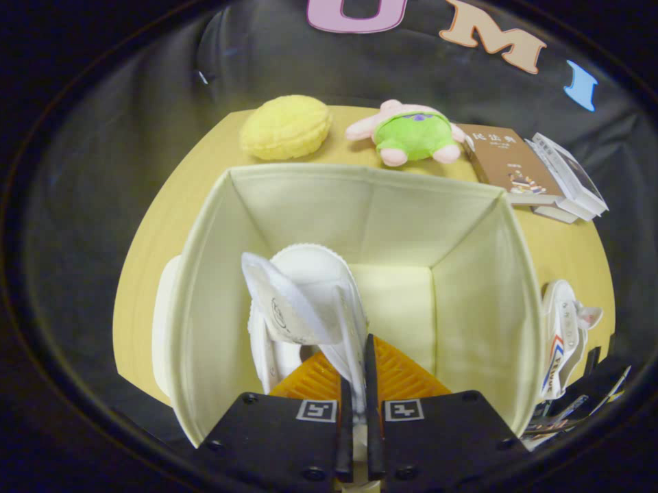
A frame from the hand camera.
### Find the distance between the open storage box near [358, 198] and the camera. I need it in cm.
15

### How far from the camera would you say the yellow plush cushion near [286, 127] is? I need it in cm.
31

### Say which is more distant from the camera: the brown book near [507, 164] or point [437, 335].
brown book near [507, 164]

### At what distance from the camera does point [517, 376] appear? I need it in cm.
7

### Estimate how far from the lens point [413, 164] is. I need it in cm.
37

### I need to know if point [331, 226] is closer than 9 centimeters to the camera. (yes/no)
no

